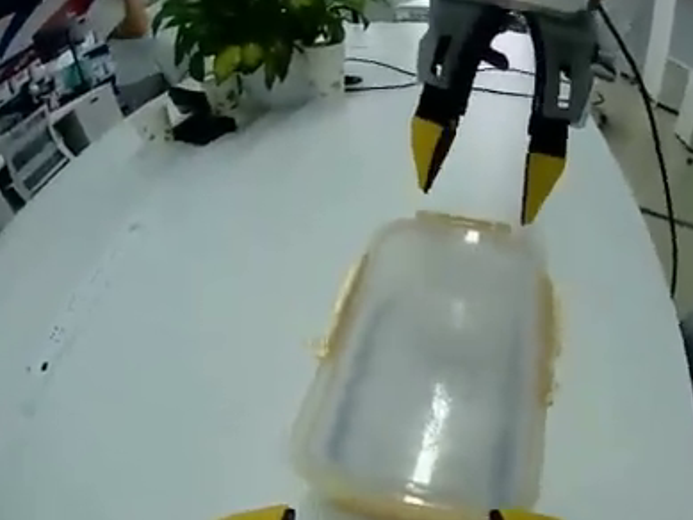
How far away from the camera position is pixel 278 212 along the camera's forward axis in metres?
0.40

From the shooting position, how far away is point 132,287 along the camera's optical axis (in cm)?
34.9

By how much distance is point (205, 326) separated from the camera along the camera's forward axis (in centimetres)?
29.4

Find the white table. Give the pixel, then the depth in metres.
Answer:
(97,360), 0.286 metres

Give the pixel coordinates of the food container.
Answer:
[432,373]

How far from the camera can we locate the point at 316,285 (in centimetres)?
30.9

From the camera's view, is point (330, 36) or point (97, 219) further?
point (330, 36)

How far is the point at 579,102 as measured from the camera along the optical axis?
160 mm

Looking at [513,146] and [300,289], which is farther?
[513,146]

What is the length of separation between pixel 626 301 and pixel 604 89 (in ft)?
15.56

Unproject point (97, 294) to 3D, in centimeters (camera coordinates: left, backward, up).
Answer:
(27.9, -35.4, -2.3)

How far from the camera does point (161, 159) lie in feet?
1.94

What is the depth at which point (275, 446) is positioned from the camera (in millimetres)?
213

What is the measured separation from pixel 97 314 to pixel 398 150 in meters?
0.40

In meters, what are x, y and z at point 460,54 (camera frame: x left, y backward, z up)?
(-0.059, -0.187, 0.121)

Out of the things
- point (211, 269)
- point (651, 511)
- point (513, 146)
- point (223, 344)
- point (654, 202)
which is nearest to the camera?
point (651, 511)

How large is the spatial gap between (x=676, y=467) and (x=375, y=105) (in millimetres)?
630

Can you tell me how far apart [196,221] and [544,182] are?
35.9 centimetres

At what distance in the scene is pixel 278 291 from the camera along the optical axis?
1.018 ft
